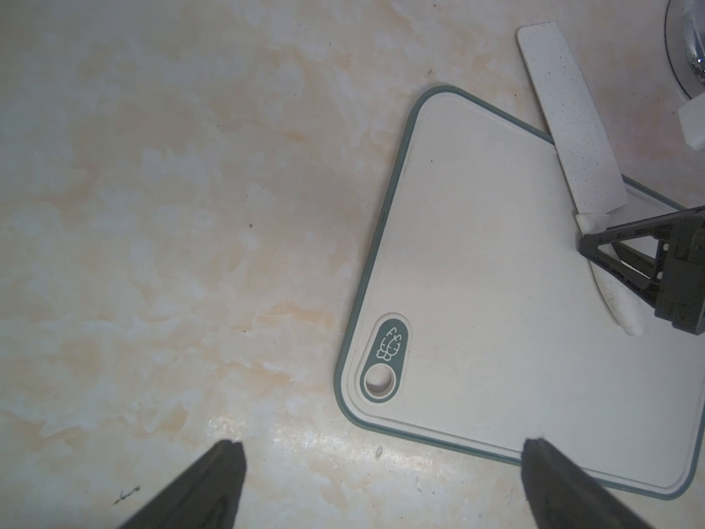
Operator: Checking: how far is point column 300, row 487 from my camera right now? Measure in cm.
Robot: 22.6 cm.
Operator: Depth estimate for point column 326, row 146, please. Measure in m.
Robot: 0.240 m.
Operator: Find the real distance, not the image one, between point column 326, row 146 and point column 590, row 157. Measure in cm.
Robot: 25.6 cm.
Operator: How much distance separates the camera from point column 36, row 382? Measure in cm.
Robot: 20.2 cm.
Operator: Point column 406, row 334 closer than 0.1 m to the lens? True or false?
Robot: False.
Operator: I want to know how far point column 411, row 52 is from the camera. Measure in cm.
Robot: 25.6 cm.
